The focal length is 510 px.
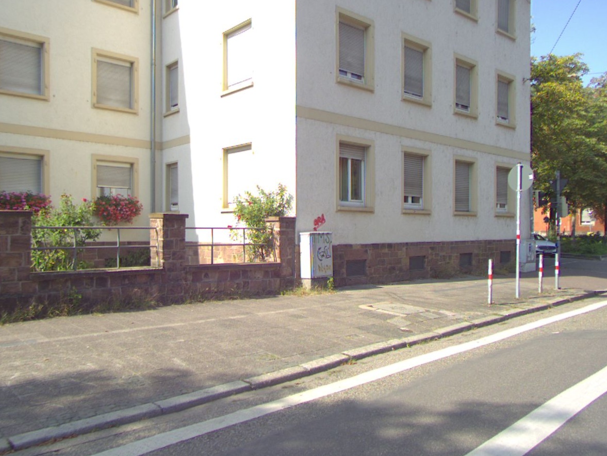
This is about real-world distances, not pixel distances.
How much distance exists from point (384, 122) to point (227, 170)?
14.1ft

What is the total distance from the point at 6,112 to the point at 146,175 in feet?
14.2

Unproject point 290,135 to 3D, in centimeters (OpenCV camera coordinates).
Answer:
(-31, -201, 1164)

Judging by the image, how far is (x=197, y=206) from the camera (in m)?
14.3

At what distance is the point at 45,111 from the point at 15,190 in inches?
87.5

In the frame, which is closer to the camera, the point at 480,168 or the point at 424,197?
the point at 424,197

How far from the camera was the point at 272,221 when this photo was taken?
37.2 feet

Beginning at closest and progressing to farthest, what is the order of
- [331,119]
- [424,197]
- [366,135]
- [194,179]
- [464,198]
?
[331,119], [366,135], [194,179], [424,197], [464,198]

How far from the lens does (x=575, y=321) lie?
9.41 m

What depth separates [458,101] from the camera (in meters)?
17.0

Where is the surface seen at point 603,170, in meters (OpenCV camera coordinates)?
(18.79, -3.55, 35.88)

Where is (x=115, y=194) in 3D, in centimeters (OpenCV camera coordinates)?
(-558, -97, 1458)

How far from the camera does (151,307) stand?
28.4 feet

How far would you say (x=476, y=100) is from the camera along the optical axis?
56.9 ft

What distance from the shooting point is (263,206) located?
11.5 meters

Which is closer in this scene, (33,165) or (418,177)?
(33,165)

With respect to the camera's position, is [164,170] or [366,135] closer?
[366,135]

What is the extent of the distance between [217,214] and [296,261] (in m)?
3.22

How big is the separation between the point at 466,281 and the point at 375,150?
4.23m

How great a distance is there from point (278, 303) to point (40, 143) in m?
8.17

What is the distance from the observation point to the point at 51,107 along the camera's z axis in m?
13.2

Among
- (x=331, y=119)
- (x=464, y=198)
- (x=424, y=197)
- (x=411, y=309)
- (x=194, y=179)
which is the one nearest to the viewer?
(x=411, y=309)

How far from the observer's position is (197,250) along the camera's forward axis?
14.3 metres
